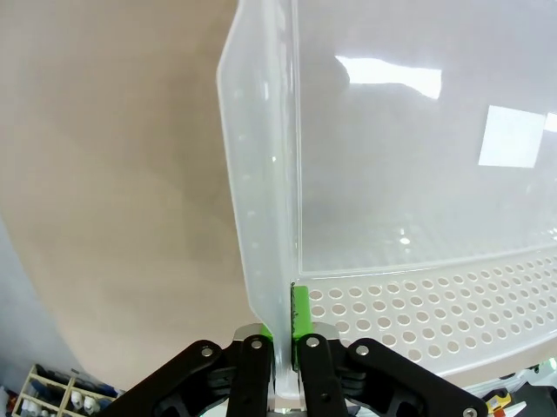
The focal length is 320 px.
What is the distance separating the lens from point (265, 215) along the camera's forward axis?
0.089 meters

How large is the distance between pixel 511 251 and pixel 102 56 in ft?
0.936

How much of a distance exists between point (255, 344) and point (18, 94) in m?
0.179

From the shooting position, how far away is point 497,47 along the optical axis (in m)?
0.117

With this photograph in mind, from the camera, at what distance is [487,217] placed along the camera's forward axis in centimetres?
17.2

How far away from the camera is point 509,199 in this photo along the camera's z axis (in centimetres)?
16.4

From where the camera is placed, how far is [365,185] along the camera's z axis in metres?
0.160

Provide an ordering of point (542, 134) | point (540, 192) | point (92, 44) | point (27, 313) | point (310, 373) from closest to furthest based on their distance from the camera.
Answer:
1. point (310, 373)
2. point (92, 44)
3. point (542, 134)
4. point (540, 192)
5. point (27, 313)

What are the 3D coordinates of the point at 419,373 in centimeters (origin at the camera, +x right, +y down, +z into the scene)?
(4.2, 4.8, 7.9)

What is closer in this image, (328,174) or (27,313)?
(328,174)

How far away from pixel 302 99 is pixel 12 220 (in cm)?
21.2

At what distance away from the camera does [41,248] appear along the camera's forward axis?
181 millimetres

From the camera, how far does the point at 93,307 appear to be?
0.212 m

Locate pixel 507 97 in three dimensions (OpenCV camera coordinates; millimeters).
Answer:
(125, -63, 131)

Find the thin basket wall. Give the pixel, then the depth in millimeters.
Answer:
(262, 166), 85 millimeters

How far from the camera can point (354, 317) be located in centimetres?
17.1

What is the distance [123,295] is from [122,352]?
8.4 cm

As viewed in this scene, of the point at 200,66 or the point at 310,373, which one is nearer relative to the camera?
the point at 310,373
